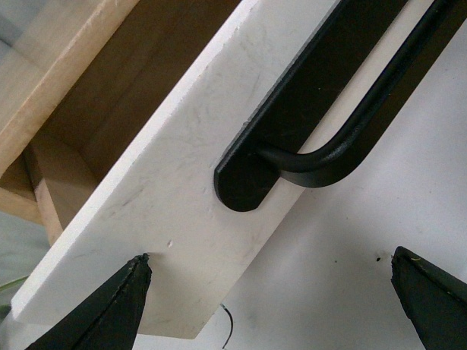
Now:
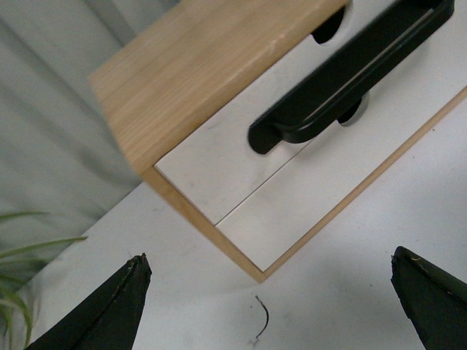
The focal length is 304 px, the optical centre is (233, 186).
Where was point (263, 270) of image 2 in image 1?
hidden
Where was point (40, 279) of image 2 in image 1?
[5, 327]
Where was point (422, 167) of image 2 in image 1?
hidden
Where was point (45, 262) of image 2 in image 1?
[9, 306]
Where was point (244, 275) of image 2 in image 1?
hidden
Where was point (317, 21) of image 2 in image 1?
out of view
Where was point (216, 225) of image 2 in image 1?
hidden
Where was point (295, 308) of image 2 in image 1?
[259, 305]
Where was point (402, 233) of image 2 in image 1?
[361, 192]
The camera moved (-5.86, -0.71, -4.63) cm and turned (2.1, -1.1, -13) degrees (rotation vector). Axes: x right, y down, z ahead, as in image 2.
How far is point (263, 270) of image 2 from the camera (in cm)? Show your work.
In image 1: hidden, so can't triangulate
Estimated depth ≈ 32.0 cm
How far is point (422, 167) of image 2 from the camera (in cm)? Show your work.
In image 1: hidden, so can't triangulate
Estimated depth ≈ 33.0 cm
